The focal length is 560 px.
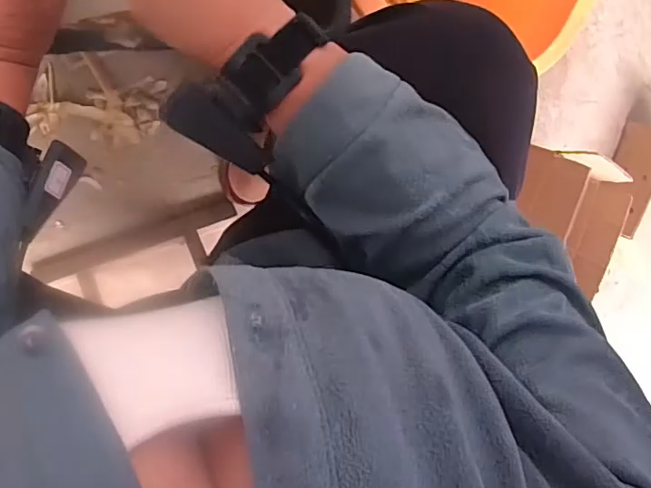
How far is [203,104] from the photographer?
0.314 meters

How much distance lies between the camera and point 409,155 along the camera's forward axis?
306 mm

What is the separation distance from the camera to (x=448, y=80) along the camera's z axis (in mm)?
367

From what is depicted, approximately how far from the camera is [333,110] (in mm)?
297

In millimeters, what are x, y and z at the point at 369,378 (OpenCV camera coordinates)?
(19, 50, 209)

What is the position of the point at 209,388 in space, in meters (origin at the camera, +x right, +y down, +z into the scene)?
(-0.039, 0.052, 0.192)

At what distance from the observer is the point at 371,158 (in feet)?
1.000

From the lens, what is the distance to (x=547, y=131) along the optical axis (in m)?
1.099

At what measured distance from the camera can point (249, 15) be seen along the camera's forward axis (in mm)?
282

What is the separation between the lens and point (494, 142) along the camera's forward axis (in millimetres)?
381

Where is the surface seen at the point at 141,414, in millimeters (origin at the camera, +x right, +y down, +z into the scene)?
(-59, 59, 176)

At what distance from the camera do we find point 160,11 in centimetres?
28.1
